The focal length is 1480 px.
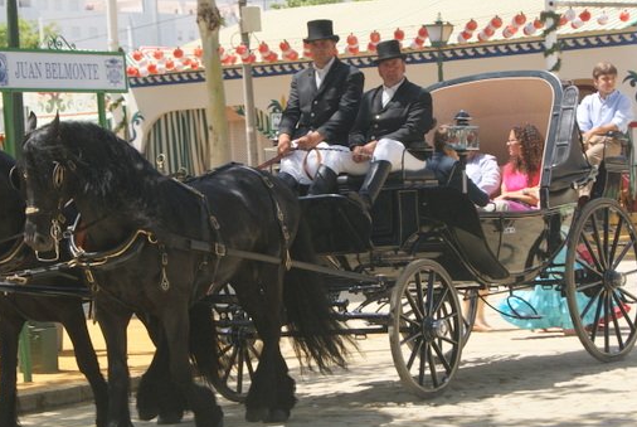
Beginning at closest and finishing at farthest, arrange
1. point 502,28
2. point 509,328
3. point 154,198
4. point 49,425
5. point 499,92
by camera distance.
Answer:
1. point 154,198
2. point 49,425
3. point 499,92
4. point 509,328
5. point 502,28

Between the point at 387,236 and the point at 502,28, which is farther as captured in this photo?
the point at 502,28

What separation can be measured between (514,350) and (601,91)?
9.14 ft

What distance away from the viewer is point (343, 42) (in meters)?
33.6

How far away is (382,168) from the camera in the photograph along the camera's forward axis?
10164 mm

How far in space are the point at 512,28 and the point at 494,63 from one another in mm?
2908

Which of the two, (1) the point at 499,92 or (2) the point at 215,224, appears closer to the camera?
(2) the point at 215,224

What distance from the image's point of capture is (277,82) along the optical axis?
3474cm

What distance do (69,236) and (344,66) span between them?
10.4 feet

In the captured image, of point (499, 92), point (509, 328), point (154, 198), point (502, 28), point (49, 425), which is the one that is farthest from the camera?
point (502, 28)

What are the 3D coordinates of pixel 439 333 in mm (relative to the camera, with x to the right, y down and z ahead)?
(823, 811, 10068)

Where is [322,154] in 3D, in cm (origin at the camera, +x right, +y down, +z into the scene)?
(3, -42, 1040)

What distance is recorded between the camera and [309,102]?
35.3 feet

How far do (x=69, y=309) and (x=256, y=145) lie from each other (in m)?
23.3

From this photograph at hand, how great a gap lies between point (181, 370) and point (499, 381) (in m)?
3.06

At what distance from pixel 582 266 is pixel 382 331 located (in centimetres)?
241

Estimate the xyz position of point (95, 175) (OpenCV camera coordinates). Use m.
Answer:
(-1.24, -0.21, 8.15)

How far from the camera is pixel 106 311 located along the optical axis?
27.7ft

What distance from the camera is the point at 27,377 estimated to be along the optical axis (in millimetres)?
11931

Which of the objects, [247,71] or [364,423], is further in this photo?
[247,71]

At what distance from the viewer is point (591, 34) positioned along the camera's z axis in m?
30.5

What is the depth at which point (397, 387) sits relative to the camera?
10.7 m

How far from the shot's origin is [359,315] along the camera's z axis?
10.1 meters
